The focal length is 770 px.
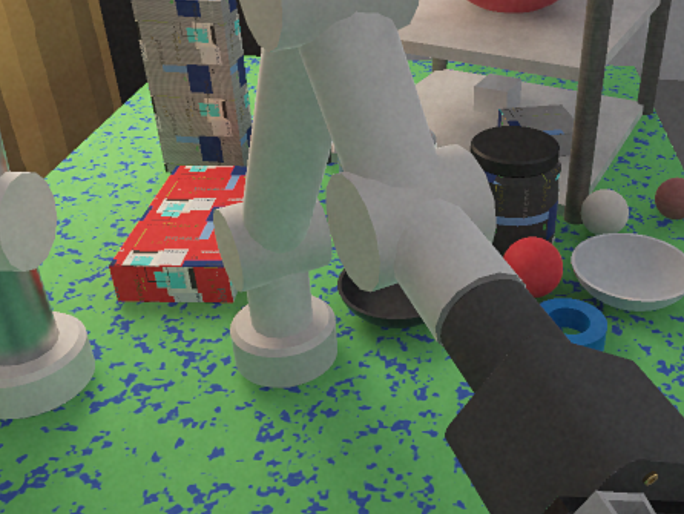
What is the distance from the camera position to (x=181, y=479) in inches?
19.03

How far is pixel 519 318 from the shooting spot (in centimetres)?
27.9

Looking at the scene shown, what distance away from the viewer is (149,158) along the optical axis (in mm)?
867

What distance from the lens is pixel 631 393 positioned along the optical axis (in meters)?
0.251

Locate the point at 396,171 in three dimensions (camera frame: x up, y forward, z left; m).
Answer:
(0.037, 0.330, -0.024)

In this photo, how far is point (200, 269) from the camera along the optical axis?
61.6cm

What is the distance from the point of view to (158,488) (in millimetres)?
479

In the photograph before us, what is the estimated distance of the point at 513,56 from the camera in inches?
26.20

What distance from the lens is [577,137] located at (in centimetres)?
65.5

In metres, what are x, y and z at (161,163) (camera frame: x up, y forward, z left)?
(0.102, 0.855, 0.192)
